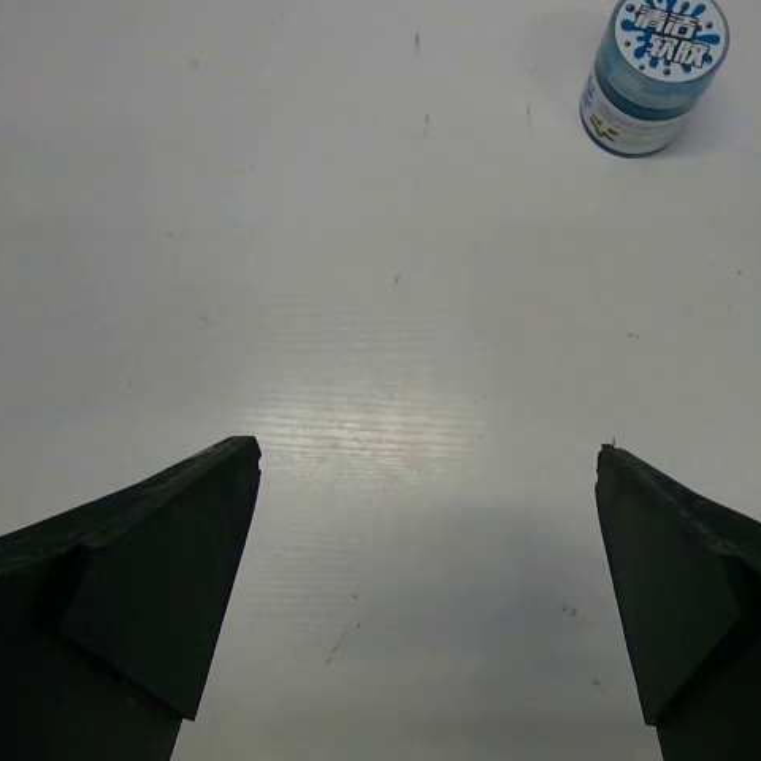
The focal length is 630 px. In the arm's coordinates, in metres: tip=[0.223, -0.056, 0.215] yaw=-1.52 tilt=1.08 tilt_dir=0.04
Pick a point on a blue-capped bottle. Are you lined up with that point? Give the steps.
Blue-capped bottle: at (661, 54)
Where the gripper would land if lowered straight down: (426, 488)
Offset right in the picture ≈ 0.117 m
Offset up in the picture ≈ 0.219 m
Picture right, in the arm's axes = (cos(yaw), sin(yaw)) = (cos(-1.52), sin(-1.52)) = (0.051, -0.999)
Picture up, in the arm's axes = (-sin(yaw), cos(yaw)) = (0.999, 0.051)
Move = offset right · picture right + offset up · picture up = 0.117 · (0.051, -0.999) + 0.219 · (0.999, 0.051) = (0.225, -0.106) m
Target = tip + move = (0.223, -0.056) + (0.225, -0.106) = (0.448, -0.162) m
Distance to move = √(0.225² + (-0.106)²) = 0.249 m
Lined up (within 0.02 m)? 0.249 ≥ 0.02, so no
